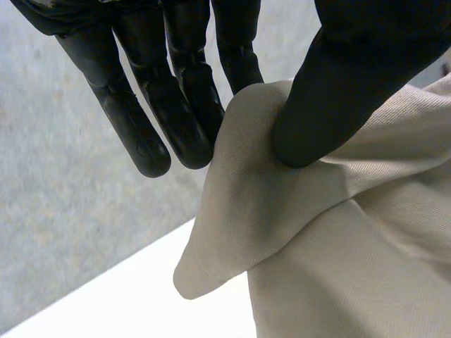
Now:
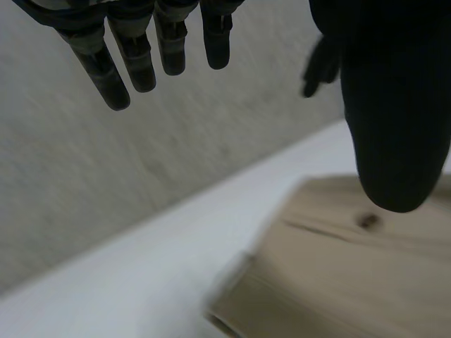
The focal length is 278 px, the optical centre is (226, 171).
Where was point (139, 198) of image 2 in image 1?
[172, 207]
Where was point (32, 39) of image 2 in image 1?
[79, 74]
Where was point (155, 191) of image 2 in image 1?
[185, 201]
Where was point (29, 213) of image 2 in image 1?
[83, 225]
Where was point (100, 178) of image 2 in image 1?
[139, 192]
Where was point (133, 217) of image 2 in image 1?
[168, 224]
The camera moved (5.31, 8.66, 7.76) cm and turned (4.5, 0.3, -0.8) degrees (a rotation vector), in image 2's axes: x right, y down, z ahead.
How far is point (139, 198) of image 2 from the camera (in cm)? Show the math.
In image 1: (172, 207)
Lens distortion: small
With the camera's turn undone = (172, 207) rotated by (-4.5, -0.3, 0.8) degrees = (169, 229)
Shift in y = 229 − 198 = 31 px
Pixels from centre = 229 − 171 = 58 px
Depth = (focal length × move down − pixels from centre × move ahead) ÷ shift = (278 × 8.66 − 58 × 7.76) ÷ 31 = (2407.48 − 450.08) ÷ 31 = 1957.4 ÷ 31 = 63.1 cm
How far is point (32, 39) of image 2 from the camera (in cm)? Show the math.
In image 1: (79, 74)
Lens distortion: small
With the camera's turn undone = (79, 74) rotated by (-4.5, -0.3, 0.8) degrees = (82, 96)
Shift in y = 96 − 39 = 57 px
Pixels from centre = 96 − 171 = -75 px
Depth = (focal length × move down − pixels from centre × move ahead) ÷ shift = (278 × 8.66 − (-75) × 7.76) ÷ 57 = (2407.48 − (-582)) ÷ 57 = 2989.48 ÷ 57 = 52.4 cm
